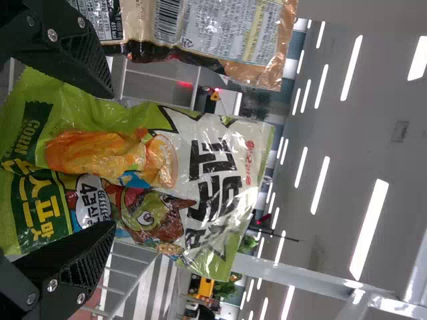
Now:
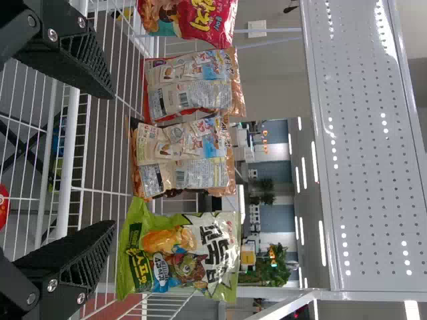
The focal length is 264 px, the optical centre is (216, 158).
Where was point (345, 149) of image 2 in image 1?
out of view
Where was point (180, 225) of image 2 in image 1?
[150, 128]
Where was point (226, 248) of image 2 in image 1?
[235, 193]
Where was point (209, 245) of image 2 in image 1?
[203, 184]
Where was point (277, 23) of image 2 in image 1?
out of view
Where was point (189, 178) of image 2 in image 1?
[190, 21]
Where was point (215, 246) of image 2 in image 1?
[216, 187]
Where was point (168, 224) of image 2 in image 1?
[125, 122]
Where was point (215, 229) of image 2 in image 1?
[223, 153]
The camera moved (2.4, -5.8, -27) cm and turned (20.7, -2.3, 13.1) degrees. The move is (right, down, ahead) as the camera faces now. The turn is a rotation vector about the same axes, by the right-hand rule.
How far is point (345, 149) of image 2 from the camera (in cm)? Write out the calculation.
In image 1: out of view, so can't triangulate
Depth ≈ 51.0 cm
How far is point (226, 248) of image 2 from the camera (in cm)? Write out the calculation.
In image 1: (235, 193)
Lens distortion: small
Corrected for the turn = (235, 193) rotated by (-20.7, 2.3, -13.1) degrees = (269, 292)
Shift in y = 292 − 248 = 44 px
Pixels from centre = 292 − 158 = 134 px
Depth = (focal length × move down − pixels from centre × move ahead) ÷ shift = (264 × (-5.8) − 134 × (-27)) ÷ 44 = (-1531.2 − (-3618)) ÷ 44 = 2086.8 ÷ 44 = 47.4 cm
